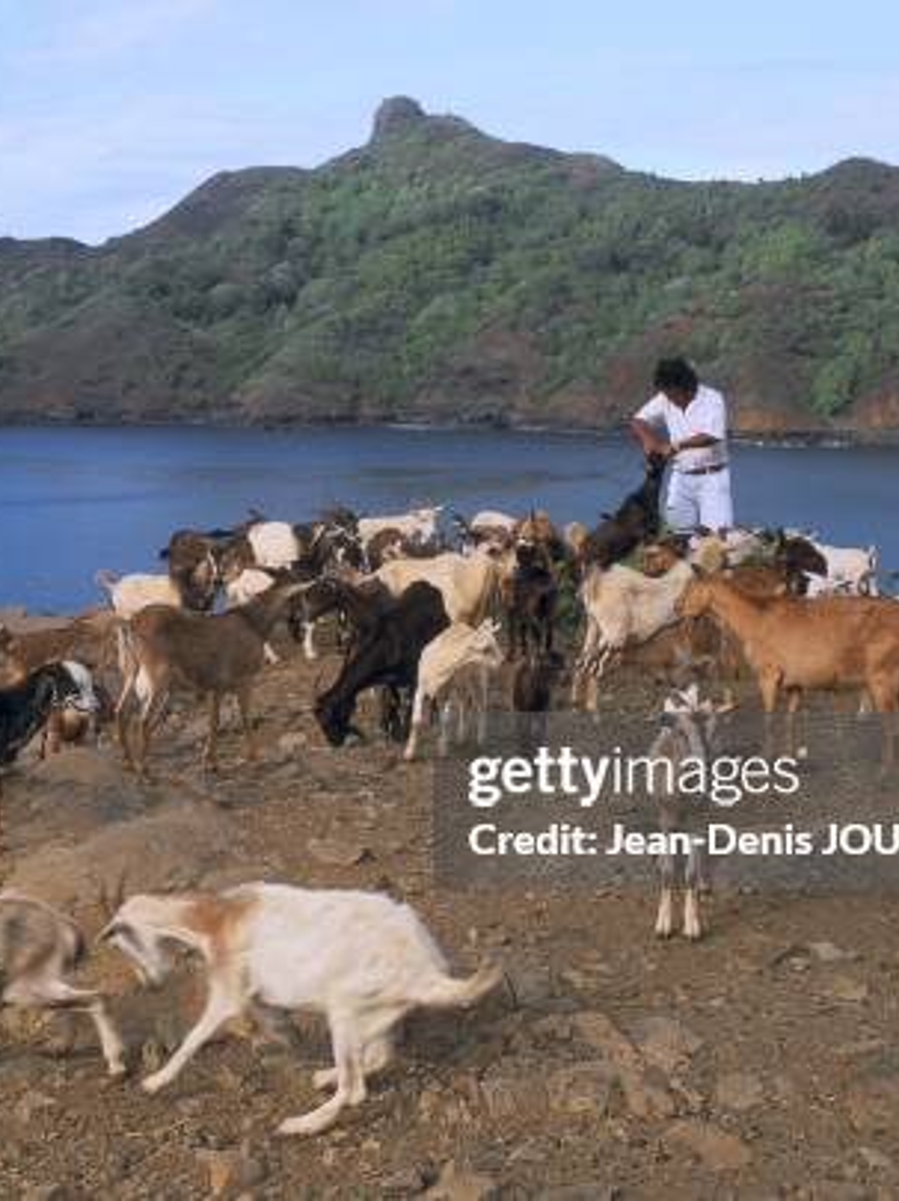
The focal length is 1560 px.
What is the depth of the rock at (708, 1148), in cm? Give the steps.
Edges: (669, 1125), (749, 1164)
True size: about 31.4 cm
Apparent size = sqrt((749 - 669)^2 + (1164 - 1125)^2) = 89 px
Depth = focal length * true size / apparent size = 1560 * 31.4 / 89 = 550.4 cm
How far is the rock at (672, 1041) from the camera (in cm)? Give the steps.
Edges: (634, 1025), (694, 1059)
True size: about 27.6 cm
Apparent size = sqrt((694 - 634)^2 + (1059 - 1025)^2) = 69 px
Depth = focal length * true size / apparent size = 1560 * 27.6 / 69 = 624.0 cm
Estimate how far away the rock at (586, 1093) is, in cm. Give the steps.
Edges: (549, 1089), (615, 1089)
True size: about 24.9 cm
Apparent size = 615 - 549 = 66 px
Depth = focal length * true size / apparent size = 1560 * 24.9 / 66 = 588.5 cm
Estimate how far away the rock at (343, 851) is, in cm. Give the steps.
Edges: (306, 849), (373, 856)
True size: about 37.0 cm
Apparent size = sqrt((373 - 306)^2 + (856 - 849)^2) = 67 px
Depth = focal length * true size / apparent size = 1560 * 37.0 / 67 = 861.5 cm
